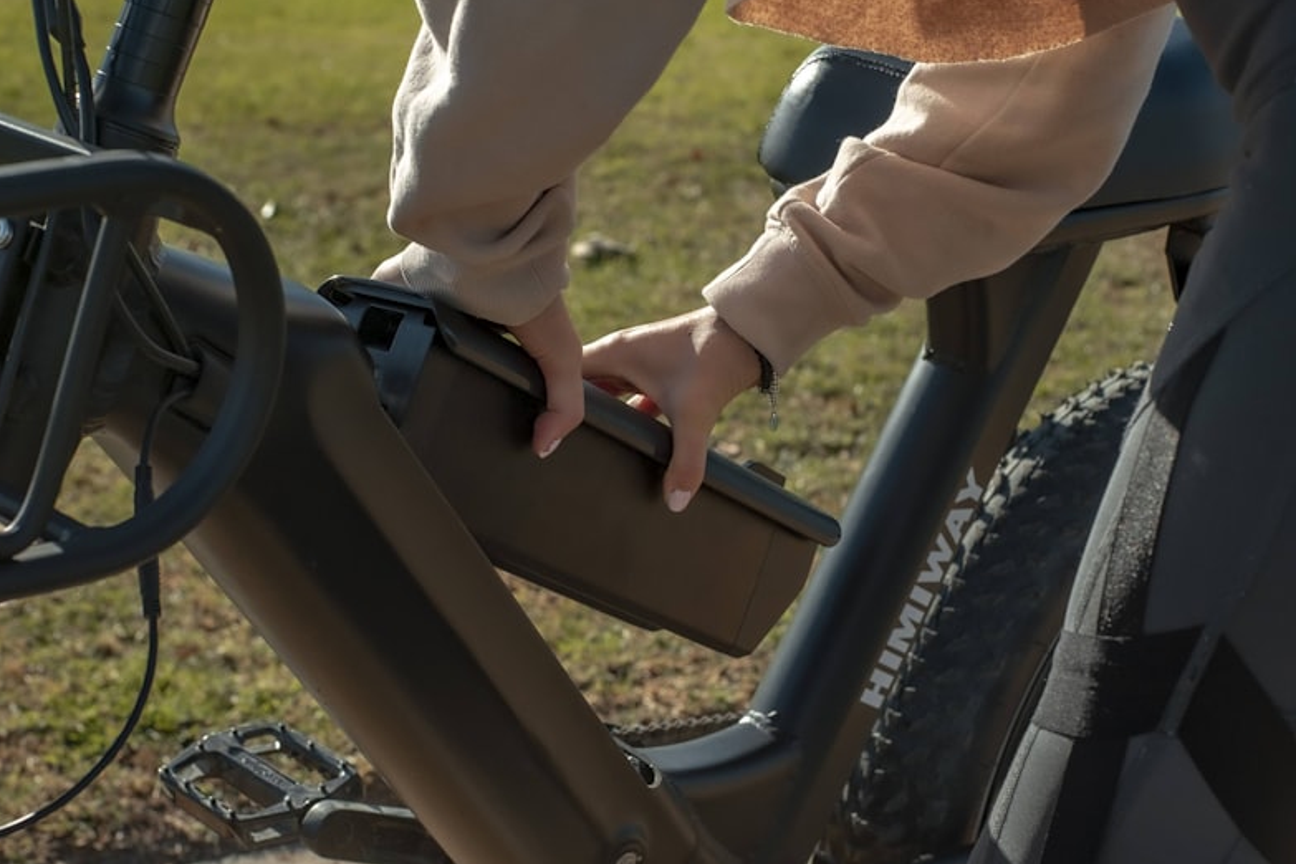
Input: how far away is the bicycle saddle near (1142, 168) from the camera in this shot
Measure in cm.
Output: Roughly 213 cm from the viewpoint.
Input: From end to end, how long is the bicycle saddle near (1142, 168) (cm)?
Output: 30 cm, roughly.
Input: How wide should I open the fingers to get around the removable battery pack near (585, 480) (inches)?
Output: 5 in, roughly.
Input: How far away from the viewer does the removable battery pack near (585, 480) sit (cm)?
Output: Its depth is about 194 cm.
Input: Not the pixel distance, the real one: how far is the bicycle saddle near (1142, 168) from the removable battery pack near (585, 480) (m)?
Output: Just about 0.44 m.
